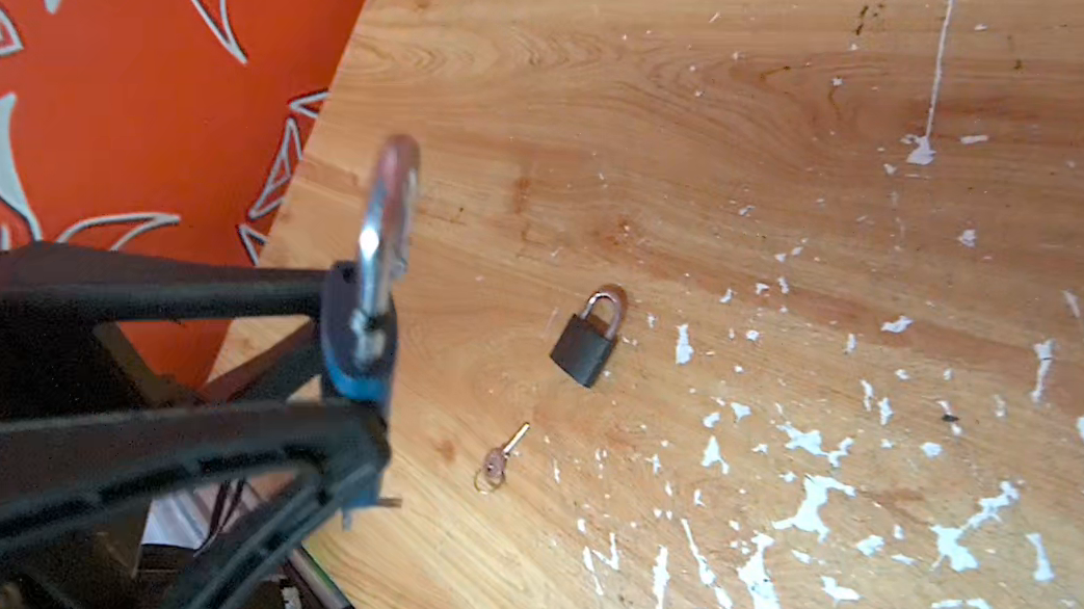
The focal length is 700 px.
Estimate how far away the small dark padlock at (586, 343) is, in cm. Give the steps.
Physical span ≈ 5.4 cm
Edge pixels: (570, 376), (615, 286)
Apparent span = √((615 - 570)² + (376 - 286)²) = 101 px
Depth = focal length × physical span / apparent span = 700 × 5.4 / 101 = 37.4 cm
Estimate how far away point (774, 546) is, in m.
0.310
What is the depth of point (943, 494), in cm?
27.6
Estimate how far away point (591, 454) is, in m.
0.385
